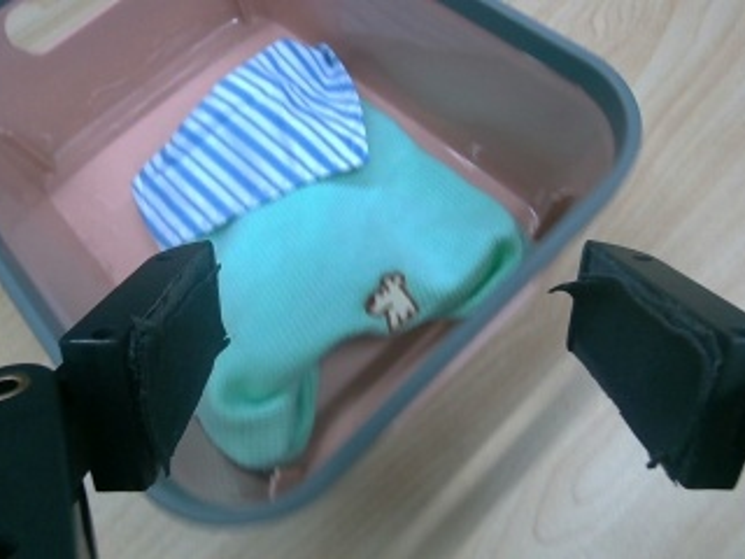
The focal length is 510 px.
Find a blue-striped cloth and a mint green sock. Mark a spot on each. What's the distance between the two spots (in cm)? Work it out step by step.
Blue-striped cloth: at (268, 136), depth ≈ 23.4 cm
Mint green sock: at (380, 250), depth ≈ 21.3 cm
Gap in the image plane ≈ 7.4 cm
Depth gap = 23.4 - 21.3 = 2.1 cm
Distance = √(gap in the image plane² + depth gap²) = √(7.4² + 2.1²) = 7.7 cm
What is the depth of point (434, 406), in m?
0.221
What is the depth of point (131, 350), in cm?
7.0
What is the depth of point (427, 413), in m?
0.220
